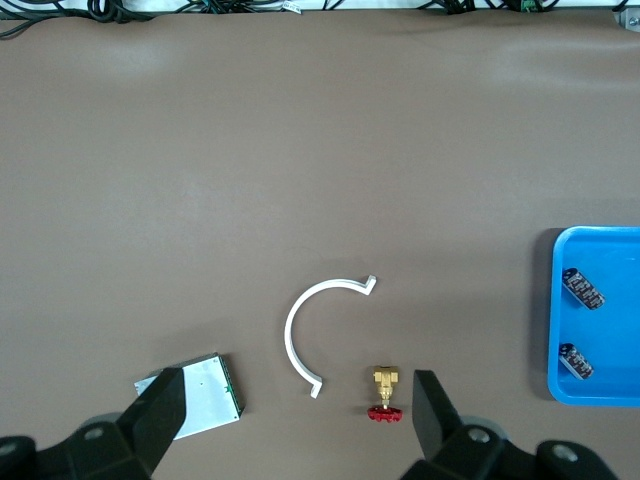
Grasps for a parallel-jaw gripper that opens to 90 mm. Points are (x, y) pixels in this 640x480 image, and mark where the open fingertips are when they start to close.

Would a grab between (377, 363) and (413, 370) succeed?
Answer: No

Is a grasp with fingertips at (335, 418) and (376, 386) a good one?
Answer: No

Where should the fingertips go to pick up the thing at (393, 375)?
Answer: [[370, 389], [397, 390]]

